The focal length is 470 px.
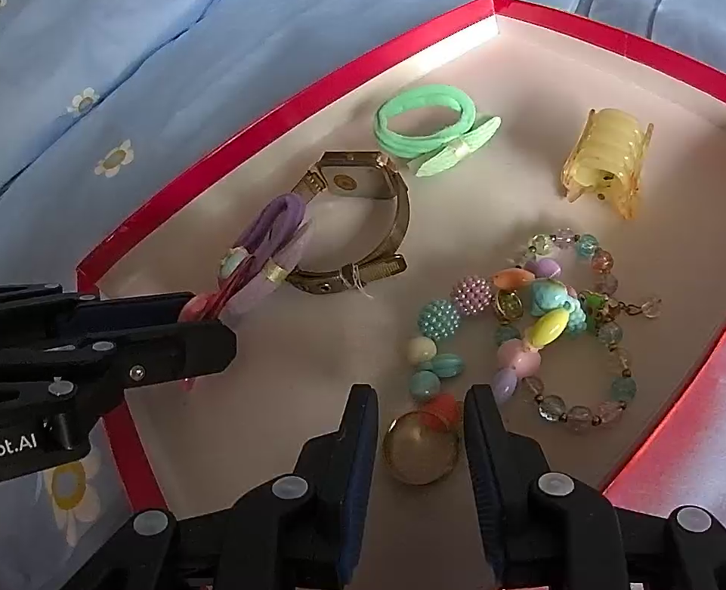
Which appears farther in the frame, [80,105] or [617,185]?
[80,105]

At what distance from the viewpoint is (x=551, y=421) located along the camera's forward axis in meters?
0.121

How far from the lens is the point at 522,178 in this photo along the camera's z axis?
180 mm

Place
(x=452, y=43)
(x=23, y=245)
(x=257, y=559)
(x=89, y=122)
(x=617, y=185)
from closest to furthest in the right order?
(x=257, y=559) → (x=617, y=185) → (x=452, y=43) → (x=23, y=245) → (x=89, y=122)

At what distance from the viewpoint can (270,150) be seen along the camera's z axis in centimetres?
22.8

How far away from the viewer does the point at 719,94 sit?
0.155 m

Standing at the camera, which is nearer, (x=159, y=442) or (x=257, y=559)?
(x=257, y=559)

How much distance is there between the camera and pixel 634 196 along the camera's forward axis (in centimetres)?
15.2

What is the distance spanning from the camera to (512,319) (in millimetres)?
140

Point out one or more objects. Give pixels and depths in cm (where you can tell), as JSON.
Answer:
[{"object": "gold ring", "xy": [421, 449]}, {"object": "bead bracelets", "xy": [525, 319]}, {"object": "box floor", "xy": [305, 365], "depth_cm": 16.1}]

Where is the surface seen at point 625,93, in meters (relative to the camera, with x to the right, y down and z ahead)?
(0.132, -0.103, 0.193)

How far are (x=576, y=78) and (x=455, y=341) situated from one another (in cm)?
16.8

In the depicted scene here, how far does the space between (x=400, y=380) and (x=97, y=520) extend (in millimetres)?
137

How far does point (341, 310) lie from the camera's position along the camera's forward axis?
17.0 centimetres

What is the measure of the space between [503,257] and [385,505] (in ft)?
0.310

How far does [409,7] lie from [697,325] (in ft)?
1.186

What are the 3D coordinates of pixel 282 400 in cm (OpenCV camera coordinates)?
(-2.8, 3.6, 15.5)

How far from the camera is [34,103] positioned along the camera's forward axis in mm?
478
